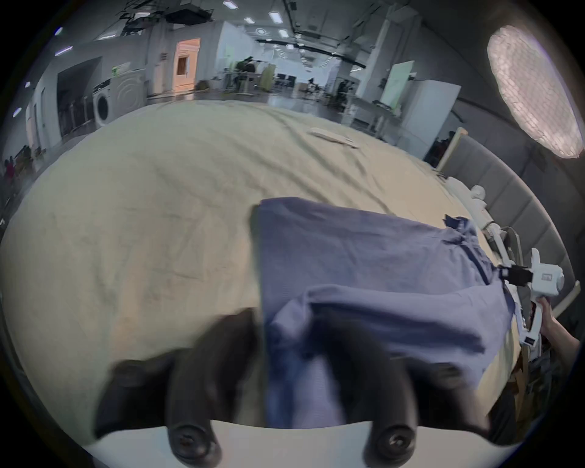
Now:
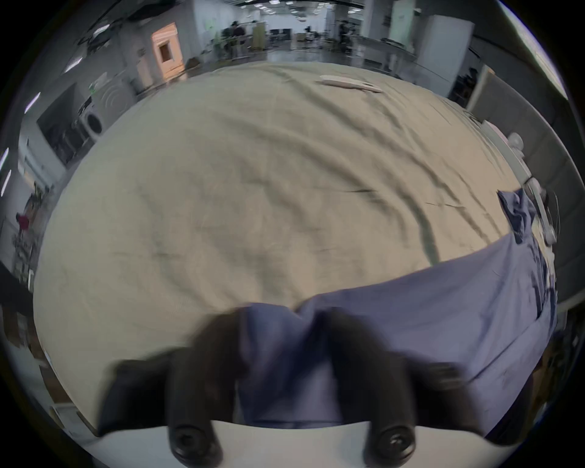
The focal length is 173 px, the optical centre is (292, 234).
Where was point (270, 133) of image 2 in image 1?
[268, 161]
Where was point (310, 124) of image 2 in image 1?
[297, 161]
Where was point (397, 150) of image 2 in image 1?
[359, 188]
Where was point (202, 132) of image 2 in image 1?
[214, 147]
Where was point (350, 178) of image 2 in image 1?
[321, 198]
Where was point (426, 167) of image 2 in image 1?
[380, 201]
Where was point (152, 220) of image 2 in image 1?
[165, 194]
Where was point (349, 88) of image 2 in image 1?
[331, 141]
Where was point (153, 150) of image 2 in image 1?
[168, 147]
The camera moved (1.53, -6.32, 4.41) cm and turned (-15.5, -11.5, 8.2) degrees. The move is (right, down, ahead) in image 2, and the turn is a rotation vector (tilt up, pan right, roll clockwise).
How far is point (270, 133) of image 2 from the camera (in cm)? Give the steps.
In image 1: (268, 161)
Lens distortion: too large to triangulate
Depth by eye ≈ 19.3 cm
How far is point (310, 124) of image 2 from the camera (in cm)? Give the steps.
In image 1: (297, 161)
Lens distortion: too large to triangulate
Depth by eye ≈ 20.2 cm
